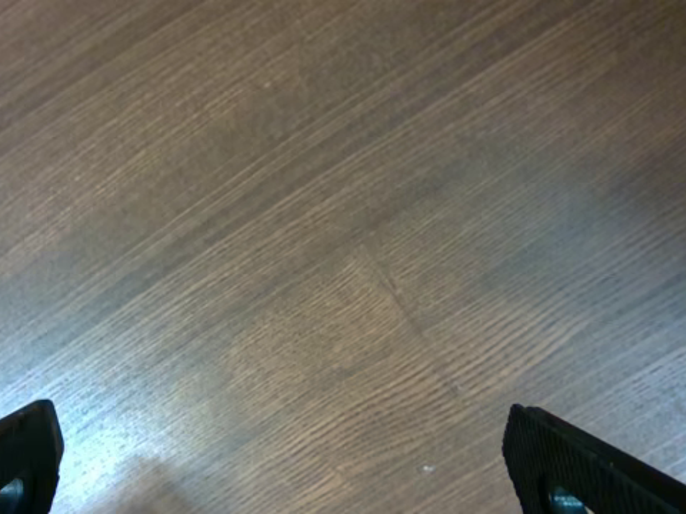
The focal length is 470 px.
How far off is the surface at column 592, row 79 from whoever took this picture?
roughly 26.5 centimetres
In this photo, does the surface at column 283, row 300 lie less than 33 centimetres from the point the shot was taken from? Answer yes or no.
yes
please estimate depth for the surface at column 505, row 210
roughly 25.8 centimetres
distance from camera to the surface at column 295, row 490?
roughly 24.5 centimetres
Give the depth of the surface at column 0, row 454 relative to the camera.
roughly 6.9 centimetres
